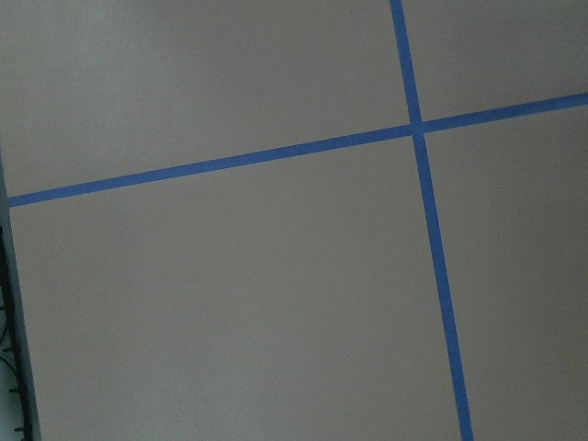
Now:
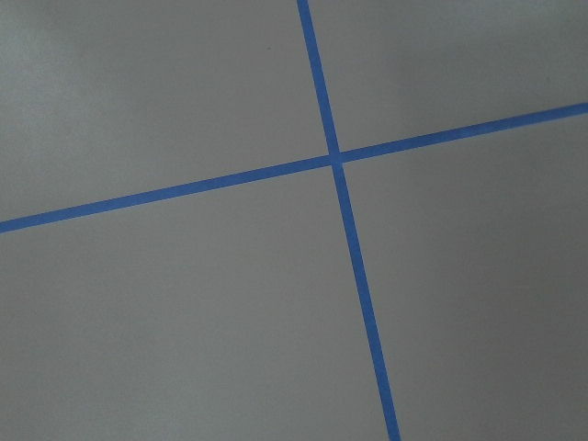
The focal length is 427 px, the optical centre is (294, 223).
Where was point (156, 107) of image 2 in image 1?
[234, 73]
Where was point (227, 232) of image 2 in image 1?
[301, 201]
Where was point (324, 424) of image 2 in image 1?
[392, 398]
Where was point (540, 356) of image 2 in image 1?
out of view
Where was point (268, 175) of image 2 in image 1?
[345, 144]
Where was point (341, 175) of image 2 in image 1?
[422, 146]
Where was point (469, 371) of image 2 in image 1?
[548, 356]
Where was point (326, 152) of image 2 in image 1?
[407, 122]
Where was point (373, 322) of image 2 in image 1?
[448, 300]
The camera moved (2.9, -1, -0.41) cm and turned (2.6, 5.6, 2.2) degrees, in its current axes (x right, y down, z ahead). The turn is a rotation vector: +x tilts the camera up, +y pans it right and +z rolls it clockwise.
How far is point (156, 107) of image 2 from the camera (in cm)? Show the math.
In image 1: (234, 73)
Lens distortion: small
With the camera's turn undone = (234, 73) rotated by (-2.6, -5.6, -2.2) degrees = (187, 95)
Shift in x = 187 − 156 = 31 px
Pixels from centre = 187 − 294 = -107 px
Depth = (focal length × move right − pixels from centre × move ahead) ÷ shift = (427 × 2.9 − (-107) × (-0.41)) ÷ 31 = (1238.3 − 43.87) ÷ 31 = 1194.43 ÷ 31 = 38.5 cm
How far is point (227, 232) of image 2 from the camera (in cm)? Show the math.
In image 1: (301, 201)
Lens distortion: small
With the camera's turn undone = (301, 201) rotated by (-2.6, -5.6, -2.2) degrees = (259, 221)
Shift in x = 259 − 227 = 32 px
Pixels from centre = 259 − 294 = -35 px
Depth = (focal length × move right − pixels from centre × move ahead) ÷ shift = (427 × 2.9 − (-35) × (-0.41)) ÷ 32 = (1238.3 − 14.35) ÷ 32 = 1223.95 ÷ 32 = 38.2 cm
